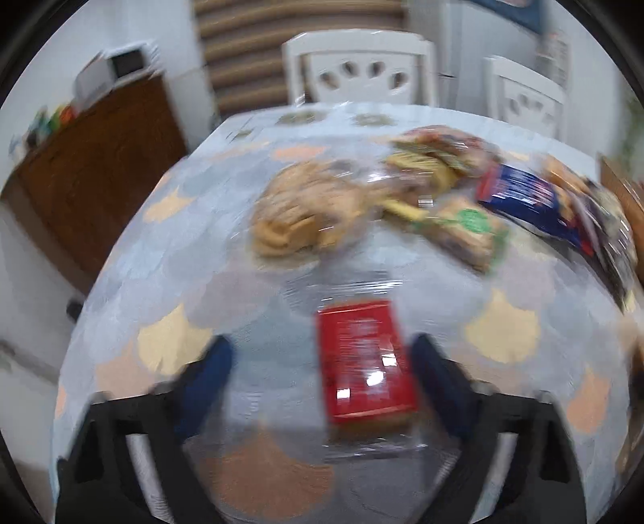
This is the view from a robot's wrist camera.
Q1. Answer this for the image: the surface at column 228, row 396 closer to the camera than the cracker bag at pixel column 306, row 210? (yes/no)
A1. yes

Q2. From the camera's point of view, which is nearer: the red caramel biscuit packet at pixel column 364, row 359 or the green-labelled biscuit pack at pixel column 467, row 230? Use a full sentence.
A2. Of the red caramel biscuit packet at pixel column 364, row 359 and the green-labelled biscuit pack at pixel column 467, row 230, nearest the camera position is the red caramel biscuit packet.

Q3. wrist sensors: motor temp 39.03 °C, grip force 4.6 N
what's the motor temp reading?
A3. 39.03 °C

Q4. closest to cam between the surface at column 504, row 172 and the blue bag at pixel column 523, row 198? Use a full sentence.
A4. The surface at column 504, row 172 and the blue bag at pixel column 523, row 198 differ in depth, and the closer of them is the blue bag at pixel column 523, row 198.

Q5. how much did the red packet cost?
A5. Can't tell, the photo doesn't show a price for it.

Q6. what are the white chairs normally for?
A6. They're for sitting on, usually at a table.

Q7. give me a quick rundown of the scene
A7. A gripper is reaching over a table with a patterned grey, yellow and orange cover. Several packaged snacks are spread on it, including a red packet near the jaws. White chairs and a brown wooden cabinet are in the background.

